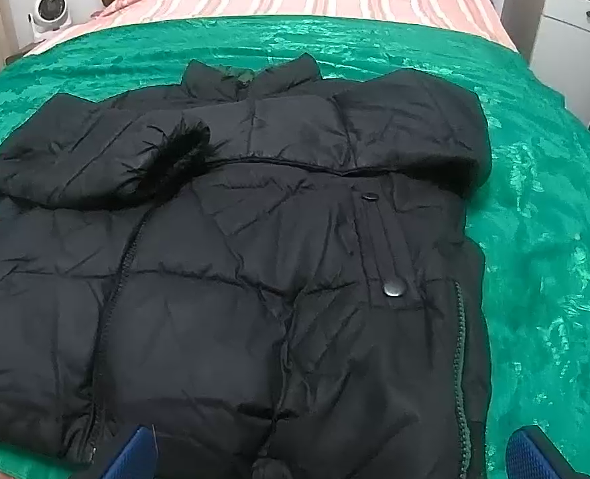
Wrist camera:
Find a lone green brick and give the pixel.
I can't see the lone green brick here.
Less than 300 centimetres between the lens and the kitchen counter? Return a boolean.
I can't spot any kitchen counter.
